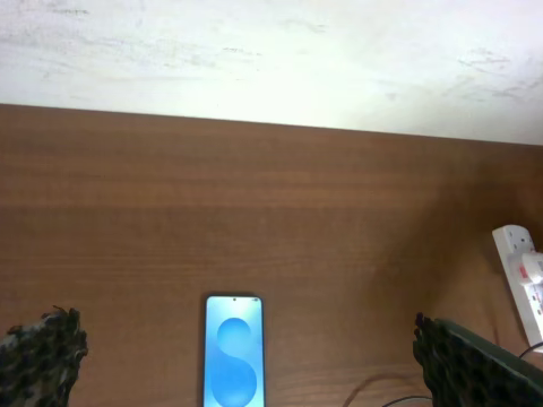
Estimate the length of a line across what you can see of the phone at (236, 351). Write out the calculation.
Physical span ≈ 7.2 cm
Edges: (205, 351), (263, 351)
Span in pixels = 263 - 205 = 58 px
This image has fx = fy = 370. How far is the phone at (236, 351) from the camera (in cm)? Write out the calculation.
Distance from the camera = focal length * physical span / span in pixels = 370 * 7.2 / 58 = 45.9 cm
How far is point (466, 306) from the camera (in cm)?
58.3
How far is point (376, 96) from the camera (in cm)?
57.9
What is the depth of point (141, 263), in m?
0.471
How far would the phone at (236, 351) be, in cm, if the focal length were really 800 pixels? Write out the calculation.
Distance from the camera = focal length * physical span / span in pixels = 800 * 7.2 / 58 = 99.3 cm
